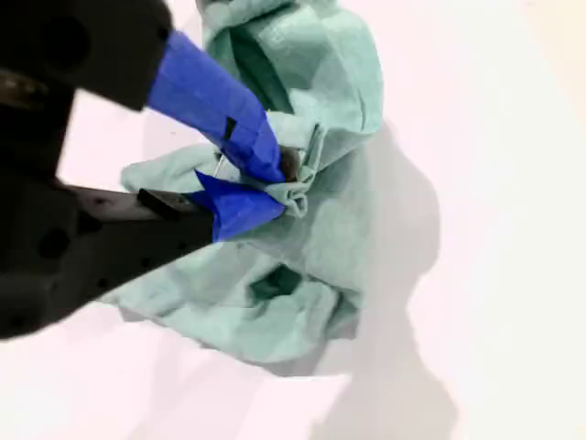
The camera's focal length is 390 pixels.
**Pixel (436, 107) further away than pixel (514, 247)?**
yes

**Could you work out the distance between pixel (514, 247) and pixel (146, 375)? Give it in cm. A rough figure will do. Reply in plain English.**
Best guess: 20 cm.

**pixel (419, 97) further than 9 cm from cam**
yes

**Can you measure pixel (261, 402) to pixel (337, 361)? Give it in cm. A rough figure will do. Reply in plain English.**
Close to 4 cm.

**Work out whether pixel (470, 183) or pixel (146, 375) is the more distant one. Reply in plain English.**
Pixel (146, 375) is deeper.

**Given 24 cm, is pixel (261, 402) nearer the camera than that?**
yes

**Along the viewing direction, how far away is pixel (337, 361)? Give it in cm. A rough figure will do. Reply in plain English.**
About 16 cm from the camera.

